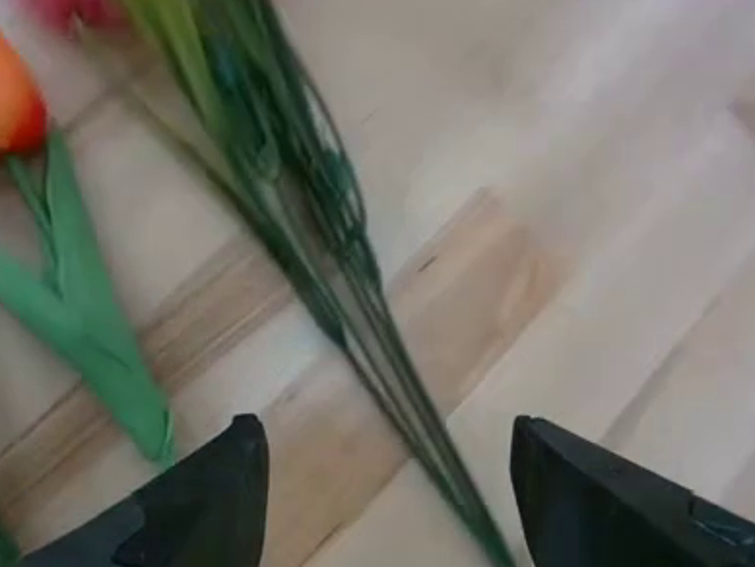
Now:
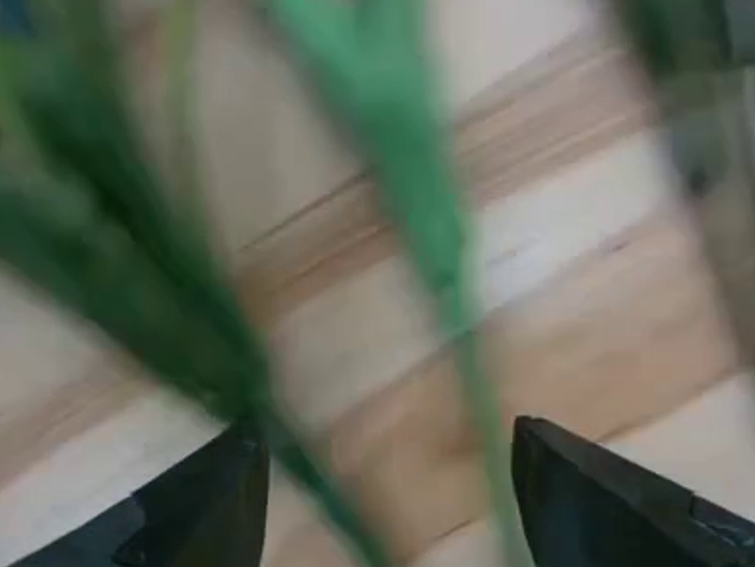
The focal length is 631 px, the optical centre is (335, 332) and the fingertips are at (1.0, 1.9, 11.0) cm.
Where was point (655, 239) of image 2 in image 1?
[322, 378]
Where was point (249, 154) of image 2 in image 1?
out of view
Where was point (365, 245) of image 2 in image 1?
[96, 437]
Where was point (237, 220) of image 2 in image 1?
out of view
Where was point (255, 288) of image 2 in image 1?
[3, 499]
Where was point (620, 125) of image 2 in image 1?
[273, 304]
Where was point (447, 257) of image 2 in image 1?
[153, 439]
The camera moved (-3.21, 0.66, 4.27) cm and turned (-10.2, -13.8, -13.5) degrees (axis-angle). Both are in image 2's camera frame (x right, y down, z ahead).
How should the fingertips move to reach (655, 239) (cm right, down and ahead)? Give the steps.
Match in image 1: (322, 378)
Lens distortion: small
Without the rotation = (322, 378) rotated by (10.2, 13.8, 13.5) degrees = (478, 279)
Disparity in x = 478 − 655 = -177 px
Pixels from centre = 478 − 335 = 143 px
Depth = (focal length × move right − pixels from centre × move ahead) / disparity = (631 × (-3.21) − 143 × 4.27) / (-177) = (-2025.51 − 610.61) / (-177) = -2636.12 / (-177) = 14.9 cm
Right of the camera = (x − centre x) × depth / focal length = (655 − 335) × 14.9 / 631 = 7.6 cm
Down from the camera = (y − centre y) × depth / focal length = (239 − 332) × 14.9 / 631 = -2.2 cm
From the fingertips = (right, down, depth) − fingertips = (7.6, -2.2, 14.9) − (1.0, 1.9, 11.0) = (6.6, -4.1, 3.9) cm
Would the fingertips close on that exact spot? no
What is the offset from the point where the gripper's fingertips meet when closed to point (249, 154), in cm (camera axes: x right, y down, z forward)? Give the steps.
Match in image 1: out of view, so can't triangulate
Estimated depth ≈ 14.4 cm
Right of the camera = (x − centre x) × depth / focal length = (249 − 335) × 14.4 / 631 = -2.0 cm
Down from the camera = (y − centre y) × depth / focal length = (154 − 332) × 14.4 / 631 = -4.1 cm
From the fingertips = (right, down, depth) − fingertips = (-2.0, -4.1, 14.4) − (1.0, 1.9, 11.0) = (-3.0, -6.0, 3.4) cm
Would the fingertips close on that exact spot? no
